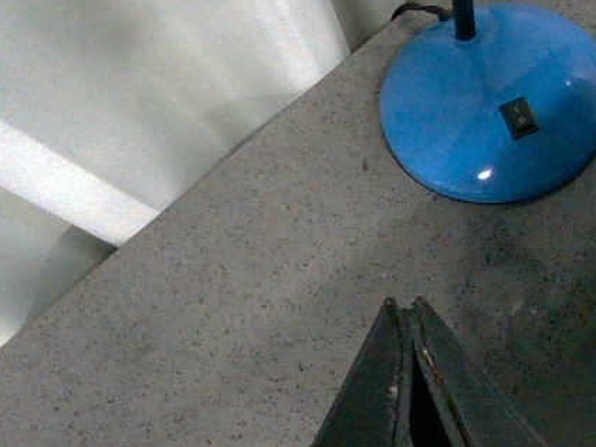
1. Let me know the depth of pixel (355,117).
about 372 mm
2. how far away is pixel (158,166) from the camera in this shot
about 372 mm
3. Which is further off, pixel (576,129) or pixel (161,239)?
pixel (161,239)
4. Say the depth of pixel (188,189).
about 402 mm
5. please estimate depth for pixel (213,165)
about 408 mm
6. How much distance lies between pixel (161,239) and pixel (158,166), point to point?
about 49 mm
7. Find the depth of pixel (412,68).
about 348 mm
